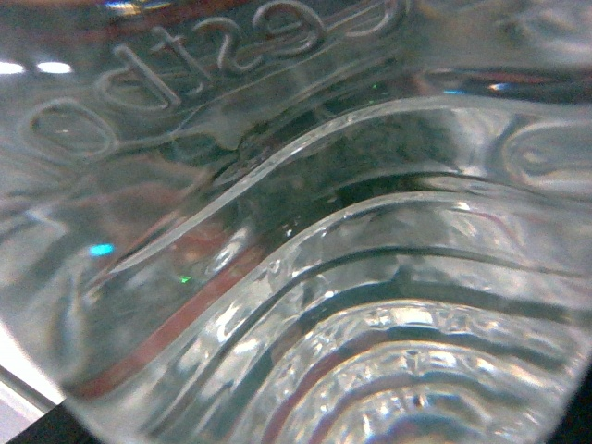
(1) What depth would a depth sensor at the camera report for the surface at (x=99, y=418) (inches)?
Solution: about 3.0 in
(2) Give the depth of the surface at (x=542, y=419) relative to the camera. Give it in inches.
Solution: about 2.4 in
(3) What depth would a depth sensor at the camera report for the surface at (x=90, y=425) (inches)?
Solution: about 2.9 in
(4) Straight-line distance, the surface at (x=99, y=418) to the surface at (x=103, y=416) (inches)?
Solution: about 0.1 in
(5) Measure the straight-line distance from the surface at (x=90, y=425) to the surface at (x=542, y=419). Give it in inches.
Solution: about 3.2 in
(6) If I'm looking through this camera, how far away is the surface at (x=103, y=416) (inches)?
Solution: about 3.1 in
